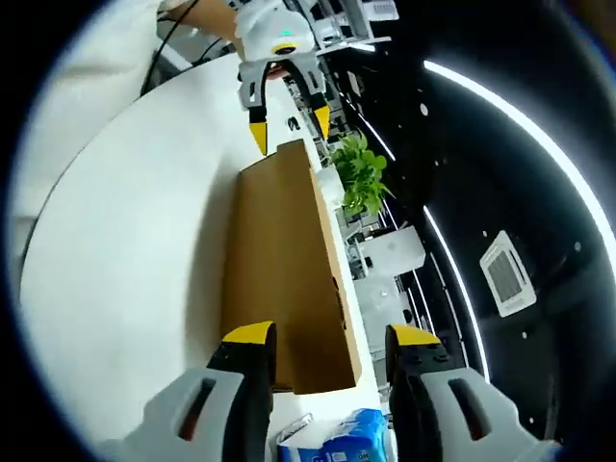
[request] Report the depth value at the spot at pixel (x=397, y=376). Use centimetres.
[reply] The depth is 6.7 centimetres.
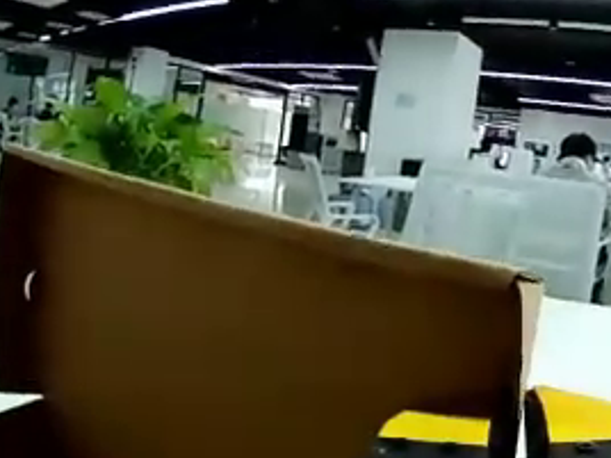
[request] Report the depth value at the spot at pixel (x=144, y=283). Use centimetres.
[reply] The depth is 18.1 centimetres.
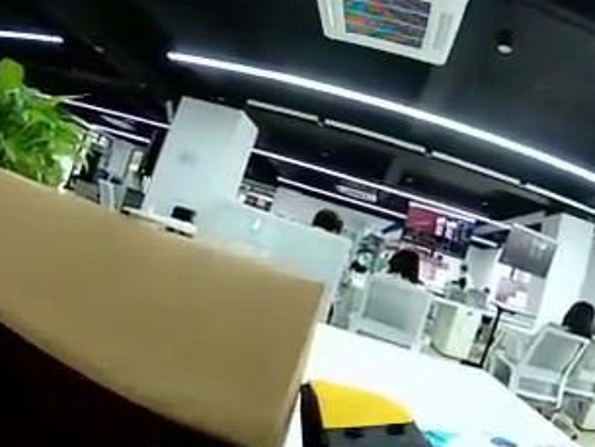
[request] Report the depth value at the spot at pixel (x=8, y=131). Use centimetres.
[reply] The depth is 59.6 centimetres.
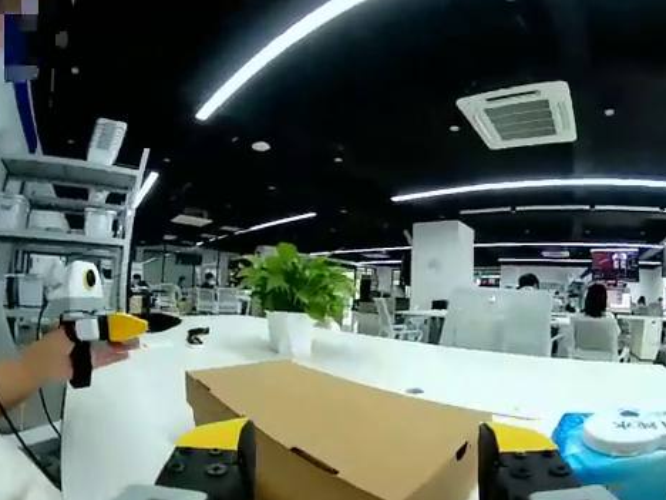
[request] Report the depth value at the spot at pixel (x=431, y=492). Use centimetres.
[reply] The depth is 12.3 centimetres.
